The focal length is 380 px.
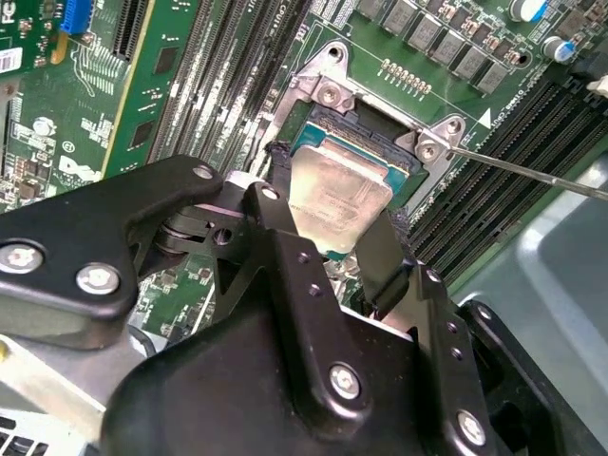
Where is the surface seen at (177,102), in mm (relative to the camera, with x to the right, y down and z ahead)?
(-49, -48, 146)

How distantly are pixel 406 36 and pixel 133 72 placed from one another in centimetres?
9.2

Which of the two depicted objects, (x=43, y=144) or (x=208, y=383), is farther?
(x=43, y=144)

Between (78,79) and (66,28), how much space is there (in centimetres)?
2.3

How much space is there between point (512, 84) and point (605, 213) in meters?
0.065

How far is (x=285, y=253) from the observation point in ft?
0.275

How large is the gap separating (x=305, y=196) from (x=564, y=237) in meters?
0.115

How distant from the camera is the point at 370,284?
0.458 ft

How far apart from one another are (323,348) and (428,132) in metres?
0.112

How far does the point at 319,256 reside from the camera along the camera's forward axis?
0.297ft

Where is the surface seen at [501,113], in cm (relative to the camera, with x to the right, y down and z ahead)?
(7.9, -4.5, 14.8)

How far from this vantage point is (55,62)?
0.133 meters

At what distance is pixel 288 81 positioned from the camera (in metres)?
0.143

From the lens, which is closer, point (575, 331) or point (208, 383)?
point (208, 383)

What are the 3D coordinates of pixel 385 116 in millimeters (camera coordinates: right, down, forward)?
(33, -43, 148)

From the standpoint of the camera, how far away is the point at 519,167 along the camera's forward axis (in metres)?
0.118

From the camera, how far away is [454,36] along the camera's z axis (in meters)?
0.127

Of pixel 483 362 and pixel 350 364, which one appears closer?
pixel 350 364

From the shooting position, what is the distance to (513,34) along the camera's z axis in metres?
0.132

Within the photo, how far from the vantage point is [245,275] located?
95mm

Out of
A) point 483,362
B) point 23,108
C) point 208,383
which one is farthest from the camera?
point 23,108

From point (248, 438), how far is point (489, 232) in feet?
0.523

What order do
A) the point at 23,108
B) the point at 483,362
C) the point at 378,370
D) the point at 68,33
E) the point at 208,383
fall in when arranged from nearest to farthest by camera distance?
the point at 208,383, the point at 378,370, the point at 483,362, the point at 68,33, the point at 23,108
